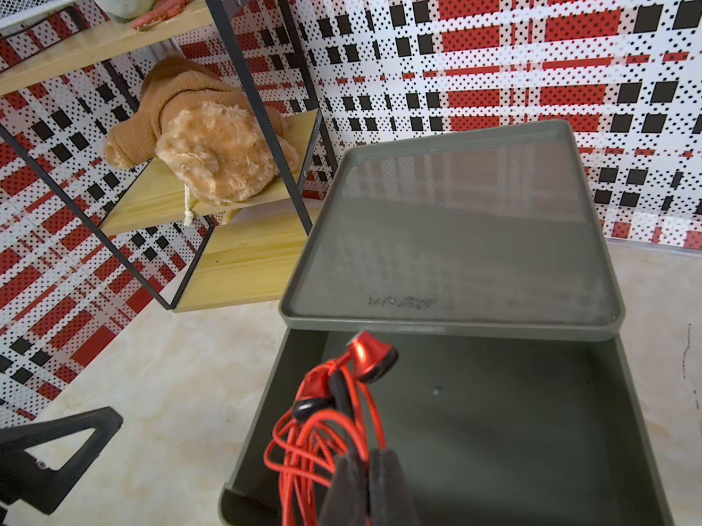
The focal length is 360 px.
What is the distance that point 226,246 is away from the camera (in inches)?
27.34

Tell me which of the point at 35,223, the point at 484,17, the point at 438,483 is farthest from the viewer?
the point at 35,223

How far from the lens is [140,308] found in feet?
2.34

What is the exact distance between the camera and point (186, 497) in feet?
1.30

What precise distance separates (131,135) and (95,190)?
0.882 feet

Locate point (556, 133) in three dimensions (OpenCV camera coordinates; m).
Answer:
(0.173, -0.101, 0.298)

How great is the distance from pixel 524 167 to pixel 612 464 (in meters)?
0.20

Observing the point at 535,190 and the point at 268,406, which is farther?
the point at 535,190

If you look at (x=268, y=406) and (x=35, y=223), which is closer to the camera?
(x=268, y=406)

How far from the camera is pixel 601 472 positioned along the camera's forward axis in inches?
7.29

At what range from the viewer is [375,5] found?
1.497ft

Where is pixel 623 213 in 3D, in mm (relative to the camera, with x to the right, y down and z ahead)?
(374, -62, 478)

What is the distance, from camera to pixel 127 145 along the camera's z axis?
428mm

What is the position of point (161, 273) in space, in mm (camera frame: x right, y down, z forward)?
(-380, 21, 737)

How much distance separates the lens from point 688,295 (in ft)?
1.27

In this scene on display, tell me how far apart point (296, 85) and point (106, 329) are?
530 millimetres

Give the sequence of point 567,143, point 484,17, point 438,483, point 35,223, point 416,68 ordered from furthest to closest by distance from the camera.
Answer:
point 35,223 → point 416,68 → point 484,17 → point 567,143 → point 438,483

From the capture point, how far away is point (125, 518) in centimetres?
40.0

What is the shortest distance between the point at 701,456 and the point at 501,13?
0.45 m

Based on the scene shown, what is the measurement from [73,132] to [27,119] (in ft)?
0.18

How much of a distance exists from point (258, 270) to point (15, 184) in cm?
35.6

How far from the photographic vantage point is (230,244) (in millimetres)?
695

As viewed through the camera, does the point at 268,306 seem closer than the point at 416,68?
No
